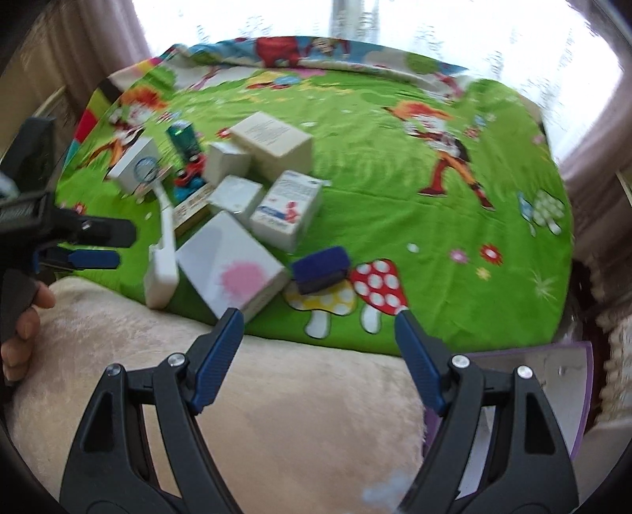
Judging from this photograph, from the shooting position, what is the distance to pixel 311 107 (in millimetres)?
359

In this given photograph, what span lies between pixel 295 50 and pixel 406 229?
512 mm

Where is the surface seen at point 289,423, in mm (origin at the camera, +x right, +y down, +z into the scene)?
(-17, 99, 110)

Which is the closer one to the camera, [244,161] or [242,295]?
[242,295]

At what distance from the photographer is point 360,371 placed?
0.525 ft

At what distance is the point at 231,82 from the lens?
42.9cm

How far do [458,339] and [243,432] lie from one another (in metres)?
0.196

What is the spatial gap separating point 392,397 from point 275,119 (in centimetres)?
30.1

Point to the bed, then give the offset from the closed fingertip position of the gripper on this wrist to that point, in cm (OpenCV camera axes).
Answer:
(395, 190), offset (8.9, -10.4, 14.5)

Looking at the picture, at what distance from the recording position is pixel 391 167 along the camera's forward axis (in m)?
0.293

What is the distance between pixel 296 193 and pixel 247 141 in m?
0.092

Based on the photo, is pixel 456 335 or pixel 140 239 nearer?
pixel 456 335

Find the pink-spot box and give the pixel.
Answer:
[233, 264]

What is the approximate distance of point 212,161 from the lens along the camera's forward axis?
23.3cm

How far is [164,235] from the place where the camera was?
18.7cm

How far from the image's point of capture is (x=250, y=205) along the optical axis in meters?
0.223

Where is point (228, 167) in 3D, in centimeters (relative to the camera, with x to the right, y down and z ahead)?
(-9.6, -8.4, 23.5)

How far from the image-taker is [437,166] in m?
0.299

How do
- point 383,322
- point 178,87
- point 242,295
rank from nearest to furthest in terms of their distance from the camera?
point 242,295, point 383,322, point 178,87

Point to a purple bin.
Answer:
(561, 364)
